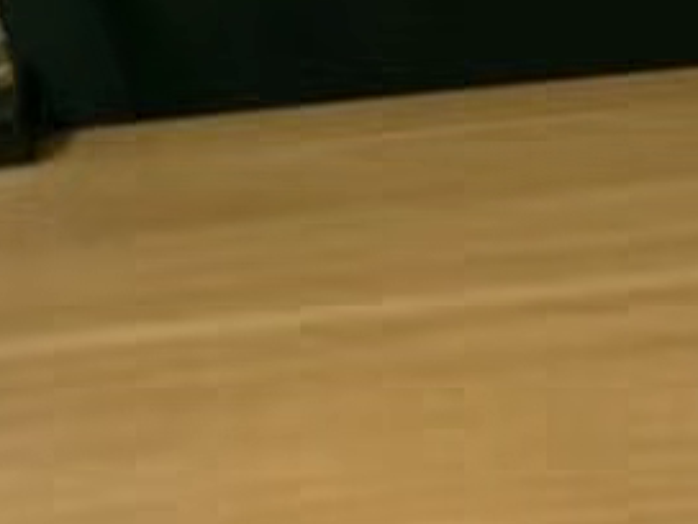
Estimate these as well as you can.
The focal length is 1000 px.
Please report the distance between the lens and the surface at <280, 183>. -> 53.8 centimeters
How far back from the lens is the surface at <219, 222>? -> 50.8 centimeters
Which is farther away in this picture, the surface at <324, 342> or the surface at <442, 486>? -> The surface at <324, 342>
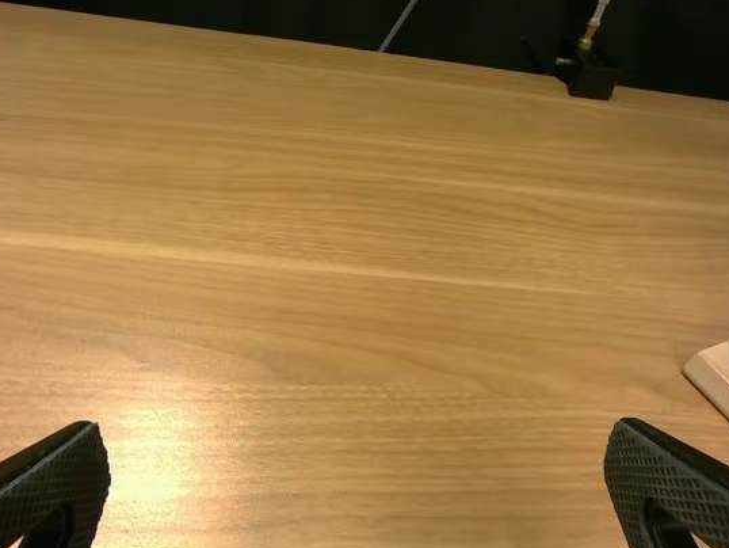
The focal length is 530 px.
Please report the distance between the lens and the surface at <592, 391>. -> 27.4 centimeters
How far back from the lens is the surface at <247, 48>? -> 53.4 centimeters
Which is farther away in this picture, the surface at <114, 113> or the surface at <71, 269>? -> The surface at <114, 113>
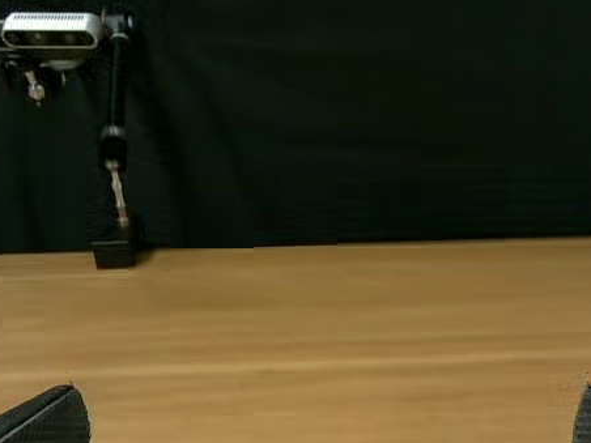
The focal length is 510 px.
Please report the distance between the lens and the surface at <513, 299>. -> 50.6 centimeters
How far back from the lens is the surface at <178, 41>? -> 66.9 centimeters
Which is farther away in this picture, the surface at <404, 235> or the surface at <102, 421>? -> The surface at <404, 235>
